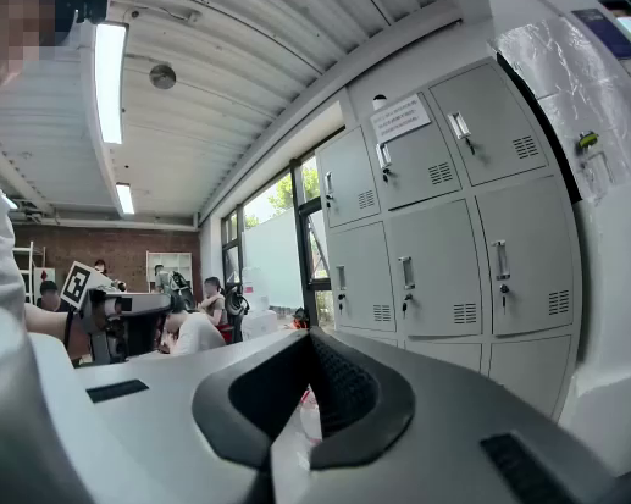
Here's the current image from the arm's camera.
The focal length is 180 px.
The depth of pixel <239, 225> is 3.31 m.
Seen from the camera, of pixel <308, 177> and pixel <189, 220> the further one is pixel <189, 220>.
Comparing pixel <197, 237> with pixel <463, 199>, the object at greater depth is pixel <197, 237>.
From pixel <239, 225> to pixel <197, 237> it is 1.80 m.
Pixel <393, 264> lies at roughly 0.65 m from the camera.
The camera is separated from pixel <367, 282> by 0.72 m.
